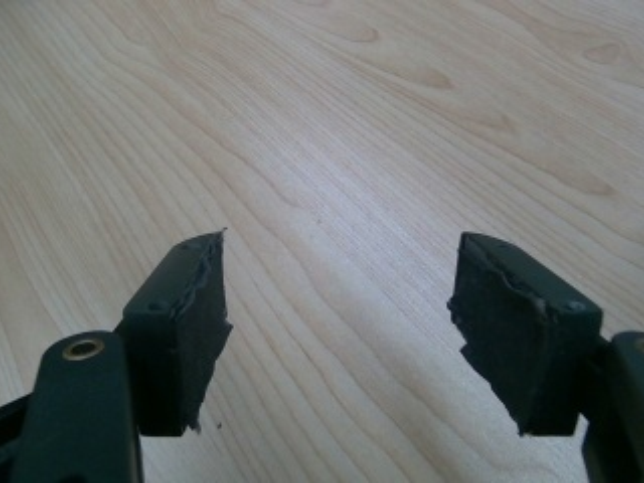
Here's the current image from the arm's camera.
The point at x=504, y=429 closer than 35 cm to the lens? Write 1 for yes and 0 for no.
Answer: 1
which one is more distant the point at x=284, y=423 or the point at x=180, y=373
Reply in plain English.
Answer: The point at x=284, y=423 is deeper.
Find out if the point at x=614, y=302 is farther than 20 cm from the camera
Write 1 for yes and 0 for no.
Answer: 0
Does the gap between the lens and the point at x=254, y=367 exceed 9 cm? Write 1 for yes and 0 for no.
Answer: 1
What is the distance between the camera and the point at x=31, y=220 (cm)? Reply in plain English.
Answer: Somewhere near 21.8 cm.
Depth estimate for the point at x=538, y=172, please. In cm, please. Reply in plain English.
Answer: The point at x=538, y=172 sits about 18.4 cm away.
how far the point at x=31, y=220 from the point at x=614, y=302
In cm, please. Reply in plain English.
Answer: It comes to 26.3 cm.
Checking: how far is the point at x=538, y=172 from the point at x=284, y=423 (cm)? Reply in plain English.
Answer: approx 14.3 cm
